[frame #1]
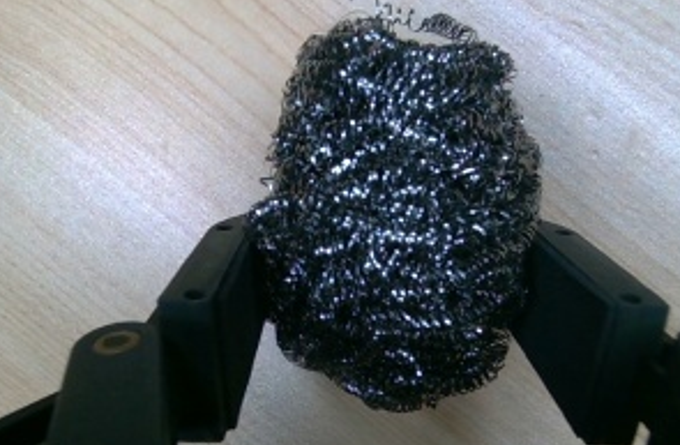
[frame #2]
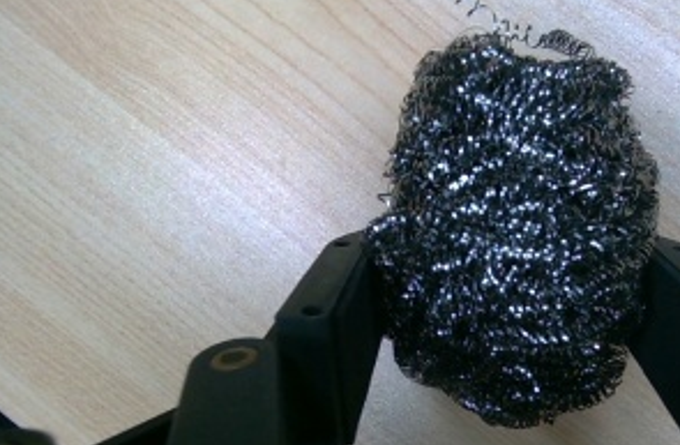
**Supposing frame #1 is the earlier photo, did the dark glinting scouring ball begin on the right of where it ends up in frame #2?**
No

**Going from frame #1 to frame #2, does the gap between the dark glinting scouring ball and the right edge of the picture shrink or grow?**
Shrink

